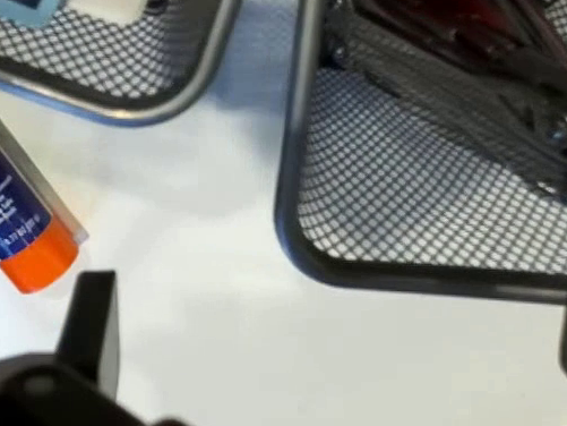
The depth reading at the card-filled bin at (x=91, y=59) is 6.6 inches.
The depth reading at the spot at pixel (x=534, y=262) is 8.2 inches.
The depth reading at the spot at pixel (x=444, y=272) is 7.7 inches.
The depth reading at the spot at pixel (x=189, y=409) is 13.5 inches.
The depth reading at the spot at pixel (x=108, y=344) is 5.2 inches.
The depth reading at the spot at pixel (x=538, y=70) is 8.1 inches.
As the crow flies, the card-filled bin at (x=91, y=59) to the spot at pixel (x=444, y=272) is 3.6 inches.
